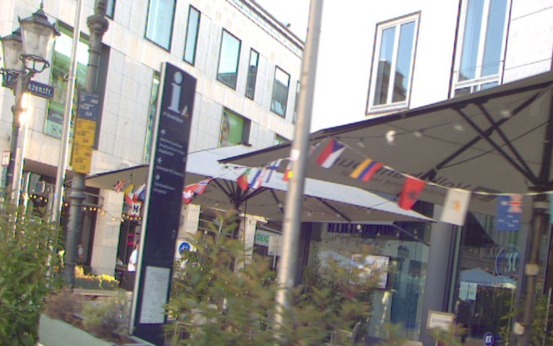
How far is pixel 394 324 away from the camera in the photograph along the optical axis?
339 cm

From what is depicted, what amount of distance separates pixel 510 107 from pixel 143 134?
27.0 m

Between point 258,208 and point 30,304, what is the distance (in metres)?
8.20

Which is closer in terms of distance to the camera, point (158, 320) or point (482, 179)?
point (158, 320)

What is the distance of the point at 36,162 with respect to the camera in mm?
24788

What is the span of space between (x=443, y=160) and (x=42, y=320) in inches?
167

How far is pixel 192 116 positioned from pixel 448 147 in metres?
2.73

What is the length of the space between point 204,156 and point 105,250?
64.6 feet

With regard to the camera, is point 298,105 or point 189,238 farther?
point 298,105

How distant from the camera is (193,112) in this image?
5316mm

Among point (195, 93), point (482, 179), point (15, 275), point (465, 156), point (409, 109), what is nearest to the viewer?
point (409, 109)

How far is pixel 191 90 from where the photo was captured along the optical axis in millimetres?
5340

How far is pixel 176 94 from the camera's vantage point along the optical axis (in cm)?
517

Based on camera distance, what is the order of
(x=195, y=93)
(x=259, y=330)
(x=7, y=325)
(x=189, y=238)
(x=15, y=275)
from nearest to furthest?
1. (x=259, y=330)
2. (x=189, y=238)
3. (x=7, y=325)
4. (x=15, y=275)
5. (x=195, y=93)

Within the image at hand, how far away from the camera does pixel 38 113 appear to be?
24.5 meters

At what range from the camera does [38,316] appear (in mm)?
4907

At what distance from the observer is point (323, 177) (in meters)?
7.24

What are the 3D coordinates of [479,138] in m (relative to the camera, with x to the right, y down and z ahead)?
(1.99, -0.32, 6.59)

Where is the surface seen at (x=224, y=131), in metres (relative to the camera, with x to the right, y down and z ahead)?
(-4.84, -3.56, 64.17)

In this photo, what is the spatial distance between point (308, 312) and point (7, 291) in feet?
8.01

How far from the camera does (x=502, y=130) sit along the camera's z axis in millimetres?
5546

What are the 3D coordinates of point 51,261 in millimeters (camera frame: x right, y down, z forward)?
(-1756, 669, 5268)

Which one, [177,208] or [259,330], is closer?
[259,330]
